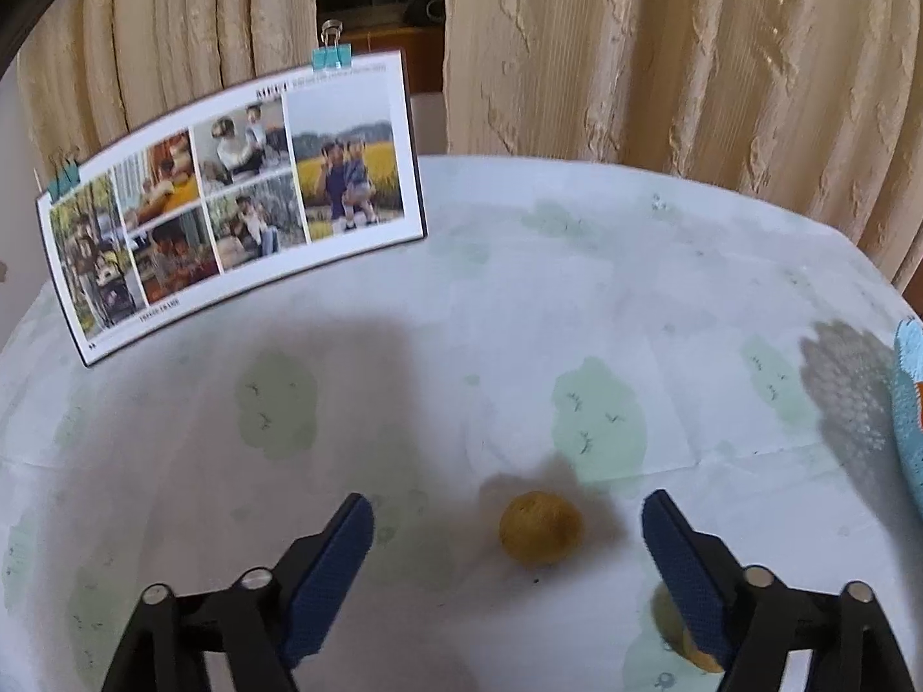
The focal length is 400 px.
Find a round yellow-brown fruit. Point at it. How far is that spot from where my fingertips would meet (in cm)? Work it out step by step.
Where the fingertips would meet: at (506, 492), depth ≈ 13.1 cm
Round yellow-brown fruit: at (541, 526), depth ≈ 12.3 cm
Ahead = object depth − fingertip depth = 12.3 − 13.1 = -0.8 cm
Right of the fingertips ≈ 1.1 cm
Down from the fingertips ≈ 1.0 cm
Total distance = √(ahead² + right² + down²) = √((-0.8)² + 1.1² + 1.0²) = 1.7 cm
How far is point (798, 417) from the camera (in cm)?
18.2
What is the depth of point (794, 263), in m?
0.30
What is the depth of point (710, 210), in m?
0.34
